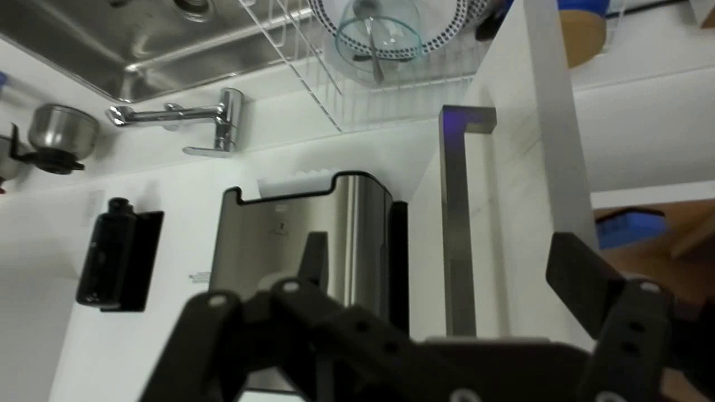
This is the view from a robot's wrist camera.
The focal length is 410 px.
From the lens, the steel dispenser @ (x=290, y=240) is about 72.6 cm away.
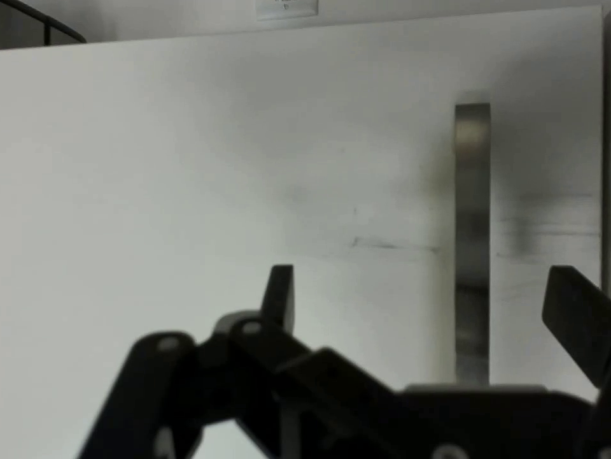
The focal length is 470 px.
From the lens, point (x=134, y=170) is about 24.0 cm away.
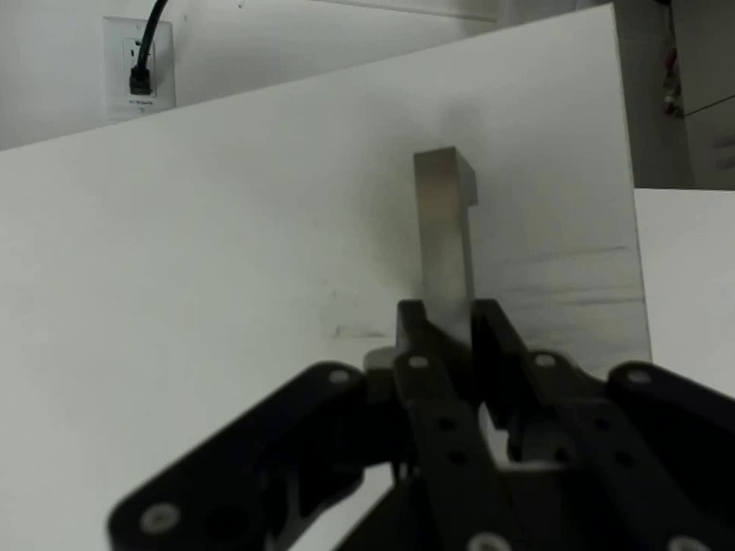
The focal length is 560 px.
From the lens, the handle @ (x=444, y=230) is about 15.4 cm away.
